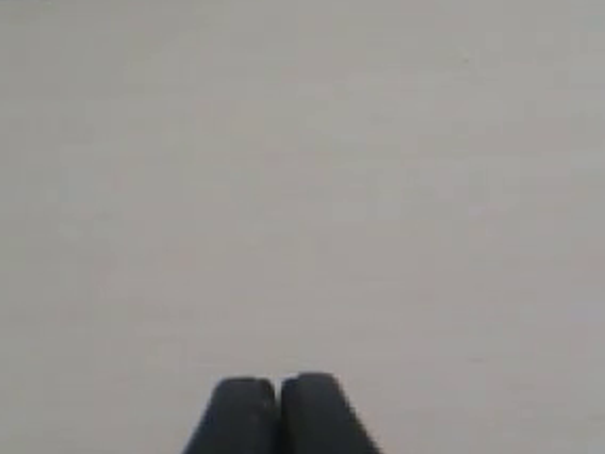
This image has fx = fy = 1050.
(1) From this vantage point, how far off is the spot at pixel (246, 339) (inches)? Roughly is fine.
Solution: 16 in
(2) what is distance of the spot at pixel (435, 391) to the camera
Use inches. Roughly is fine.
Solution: 15 in
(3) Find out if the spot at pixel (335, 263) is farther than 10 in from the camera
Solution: yes
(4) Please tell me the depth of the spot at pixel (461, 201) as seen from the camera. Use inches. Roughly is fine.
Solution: 19 in
